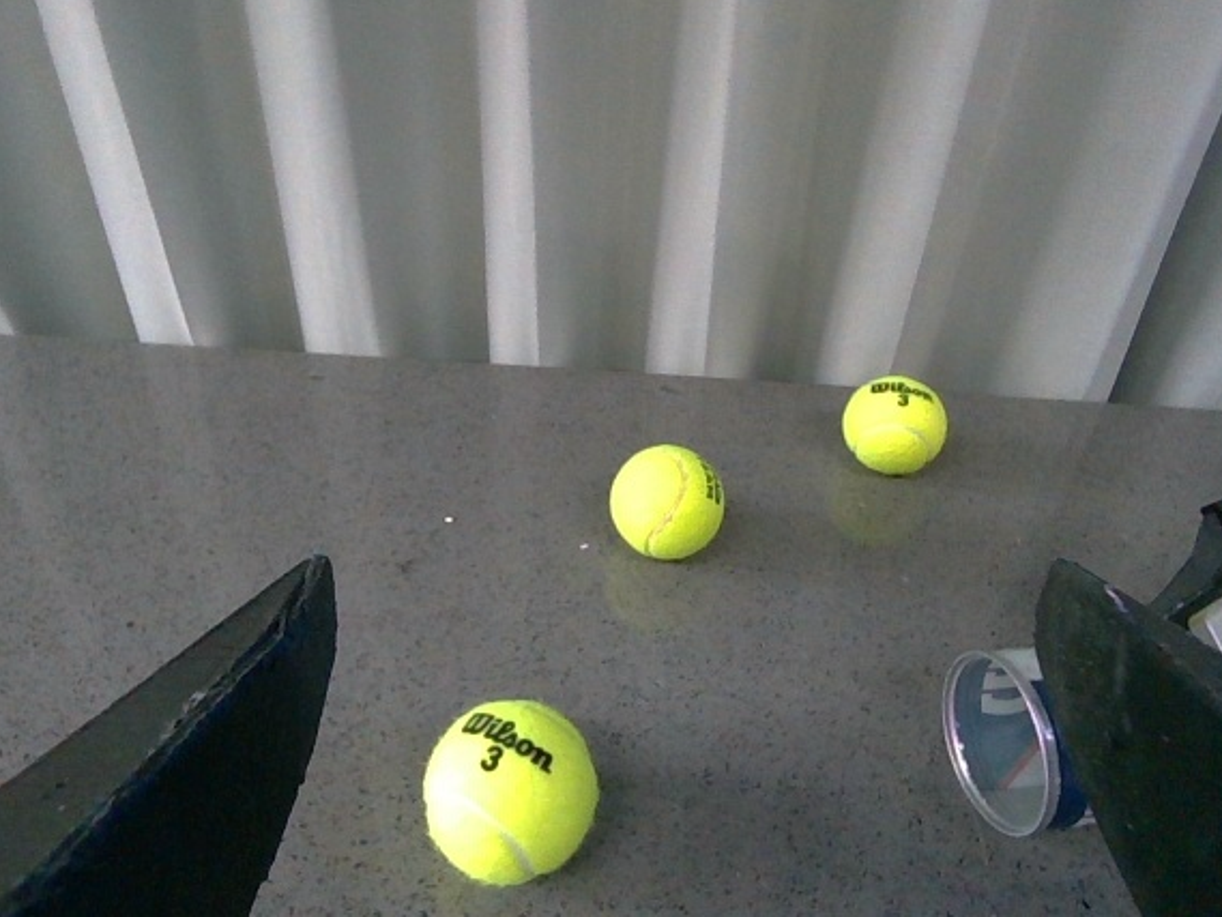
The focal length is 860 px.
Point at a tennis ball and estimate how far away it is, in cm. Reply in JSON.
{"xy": [512, 789], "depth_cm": 31.0}
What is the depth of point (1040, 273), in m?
0.664
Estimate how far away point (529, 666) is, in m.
0.433
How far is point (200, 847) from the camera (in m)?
0.073
